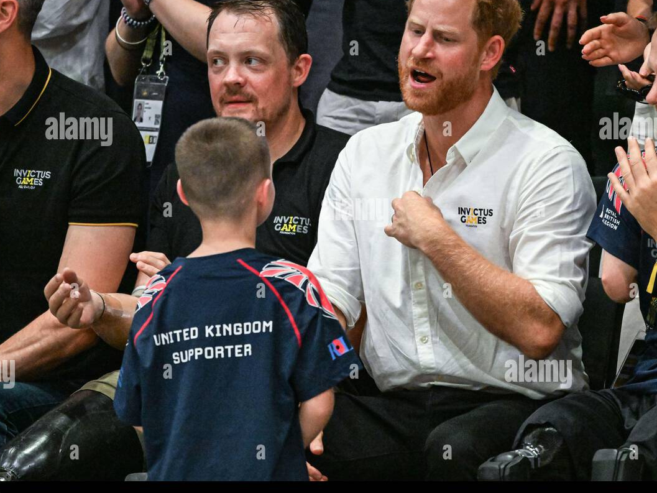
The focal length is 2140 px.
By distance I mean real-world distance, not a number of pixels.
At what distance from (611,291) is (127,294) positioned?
1.80m

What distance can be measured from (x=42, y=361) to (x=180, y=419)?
190 cm

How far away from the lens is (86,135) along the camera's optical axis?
23.2 ft

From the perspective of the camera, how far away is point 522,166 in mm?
6317

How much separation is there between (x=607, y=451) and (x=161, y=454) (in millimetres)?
1169

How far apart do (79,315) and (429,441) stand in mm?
1067

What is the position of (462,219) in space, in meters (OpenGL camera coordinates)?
(0.40, 0.08, -6.35)

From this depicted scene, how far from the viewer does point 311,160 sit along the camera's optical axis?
23.8 feet

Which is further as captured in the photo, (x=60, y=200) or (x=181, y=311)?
(x=60, y=200)

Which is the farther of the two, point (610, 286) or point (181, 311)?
point (610, 286)

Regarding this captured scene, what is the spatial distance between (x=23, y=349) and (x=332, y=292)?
1.04 metres

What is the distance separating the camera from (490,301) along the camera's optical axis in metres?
5.89

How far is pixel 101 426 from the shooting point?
6.08 m

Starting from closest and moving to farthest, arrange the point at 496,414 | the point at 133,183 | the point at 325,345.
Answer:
the point at 325,345 < the point at 496,414 < the point at 133,183

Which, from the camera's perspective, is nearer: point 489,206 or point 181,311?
point 181,311

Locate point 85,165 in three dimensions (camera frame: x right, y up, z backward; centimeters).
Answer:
(-79, 27, -700)

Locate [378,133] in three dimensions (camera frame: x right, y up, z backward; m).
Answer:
(0.16, 0.36, -6.85)

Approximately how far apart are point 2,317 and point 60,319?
3.47ft

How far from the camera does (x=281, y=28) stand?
7422 millimetres

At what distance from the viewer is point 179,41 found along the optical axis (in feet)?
26.7

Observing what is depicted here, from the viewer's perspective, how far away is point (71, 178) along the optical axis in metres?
7.01

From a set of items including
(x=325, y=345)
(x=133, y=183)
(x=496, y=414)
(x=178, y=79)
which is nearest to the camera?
(x=325, y=345)

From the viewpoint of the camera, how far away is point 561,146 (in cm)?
635
